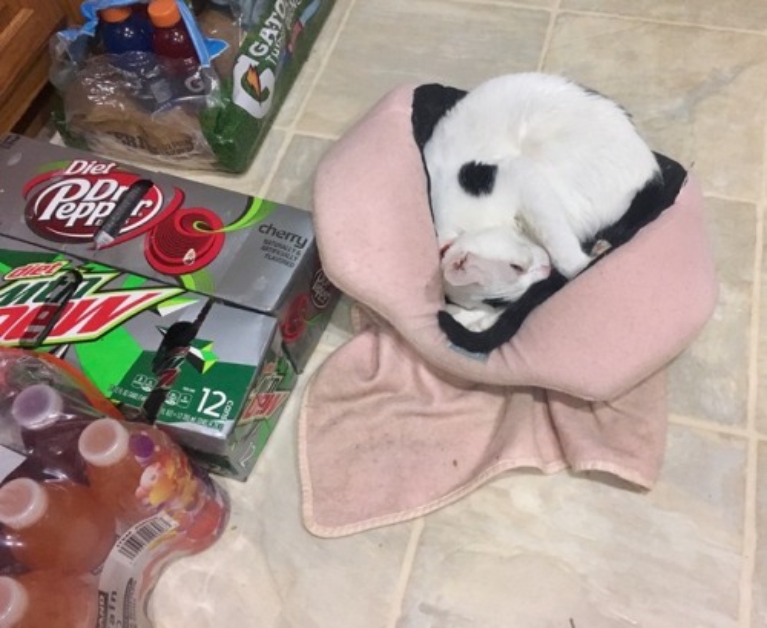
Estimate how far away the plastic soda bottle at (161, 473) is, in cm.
81.1
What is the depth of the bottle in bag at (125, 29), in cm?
120.4
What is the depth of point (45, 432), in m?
0.82
